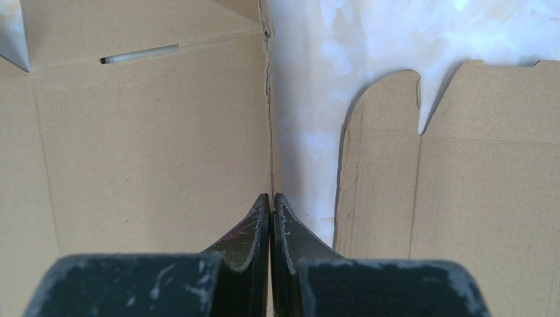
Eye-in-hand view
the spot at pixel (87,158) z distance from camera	21 cm
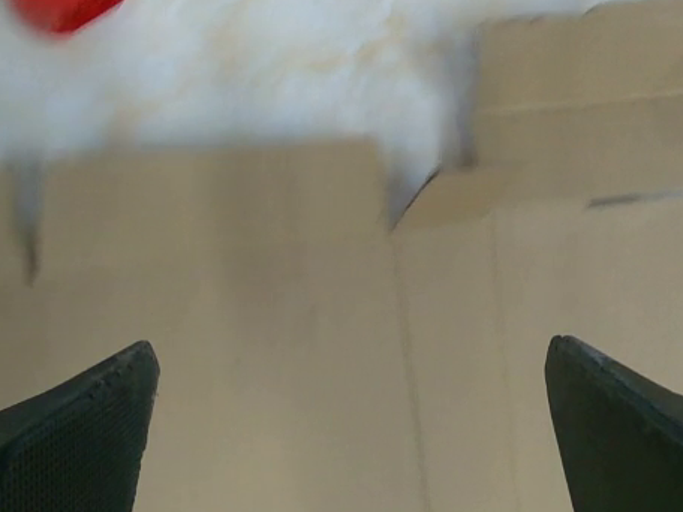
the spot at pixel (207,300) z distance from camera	34 cm
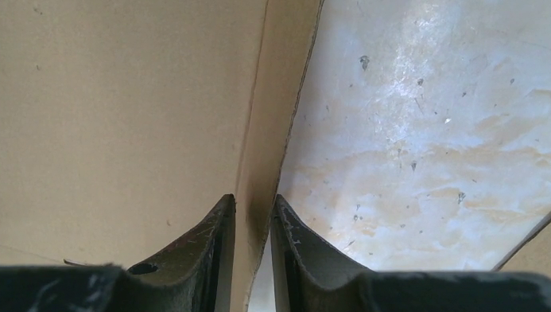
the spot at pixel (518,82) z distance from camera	14 cm
